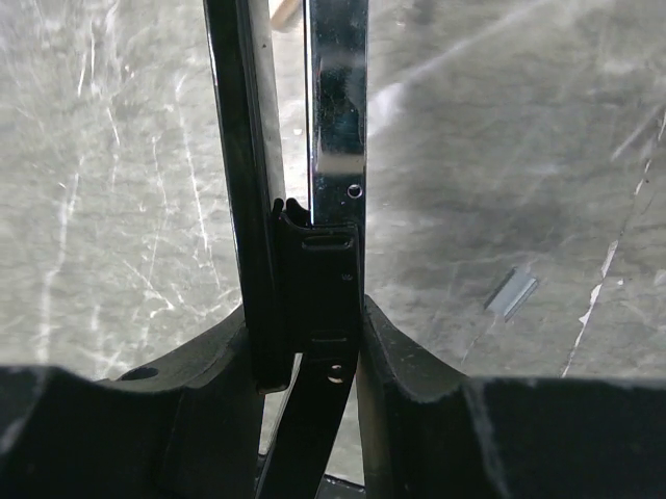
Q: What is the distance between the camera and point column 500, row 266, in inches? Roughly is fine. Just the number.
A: 8
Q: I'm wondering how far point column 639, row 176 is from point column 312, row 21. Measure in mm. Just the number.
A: 160
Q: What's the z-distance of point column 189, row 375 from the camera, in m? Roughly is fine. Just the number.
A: 0.07
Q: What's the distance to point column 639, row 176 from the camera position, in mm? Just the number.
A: 172
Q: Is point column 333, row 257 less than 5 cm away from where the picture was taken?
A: nope
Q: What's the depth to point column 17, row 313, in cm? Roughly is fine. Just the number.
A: 33
